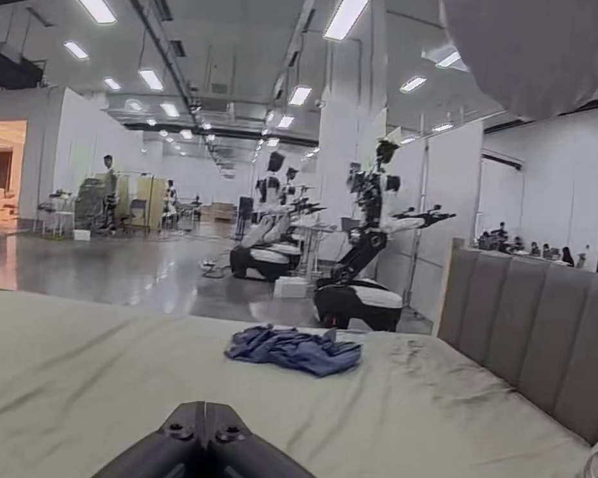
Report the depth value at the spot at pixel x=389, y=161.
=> The spot at pixel x=389, y=161 is at a depth of 117.0 inches.
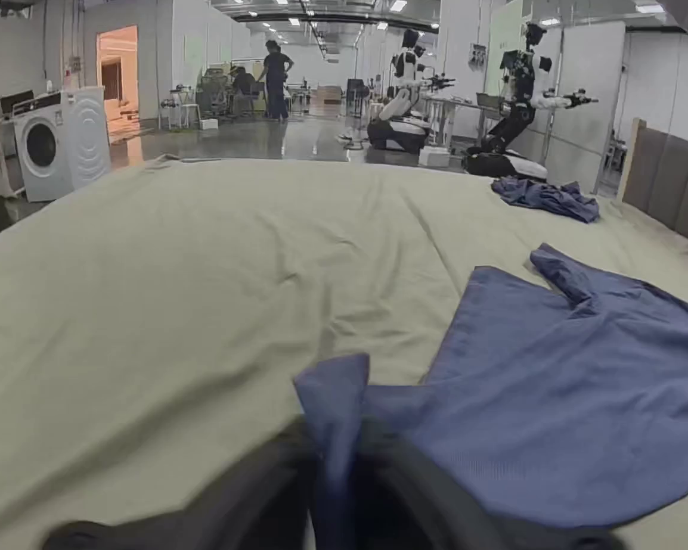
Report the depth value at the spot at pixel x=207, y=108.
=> The spot at pixel x=207, y=108 is at a depth of 229.5 inches.
